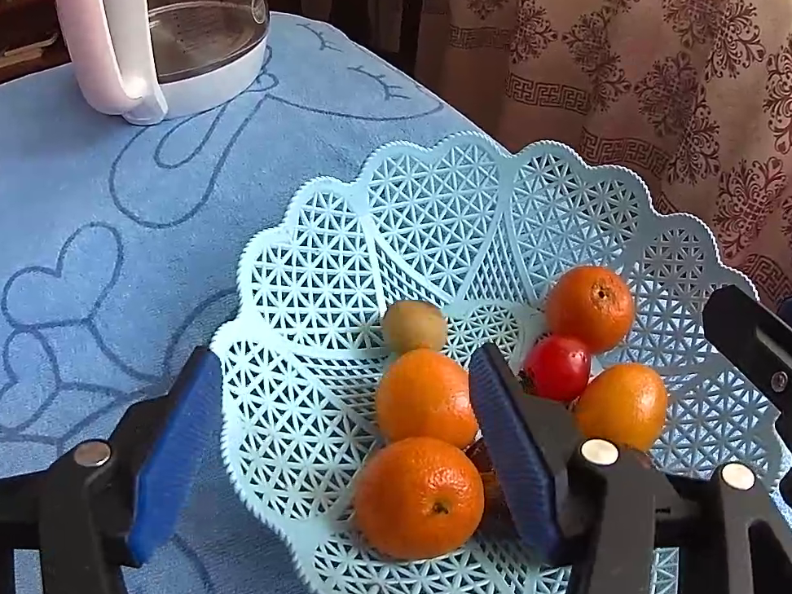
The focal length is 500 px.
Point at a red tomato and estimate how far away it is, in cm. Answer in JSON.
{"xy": [556, 366], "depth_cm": 17.5}
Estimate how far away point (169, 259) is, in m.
0.243
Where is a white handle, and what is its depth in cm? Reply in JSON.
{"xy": [85, 2], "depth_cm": 22.5}
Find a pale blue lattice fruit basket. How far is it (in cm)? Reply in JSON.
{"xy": [433, 209], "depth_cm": 23.4}
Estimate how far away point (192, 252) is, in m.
0.248
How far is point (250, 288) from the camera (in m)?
0.175
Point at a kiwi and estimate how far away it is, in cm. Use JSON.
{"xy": [414, 325], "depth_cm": 19.6}
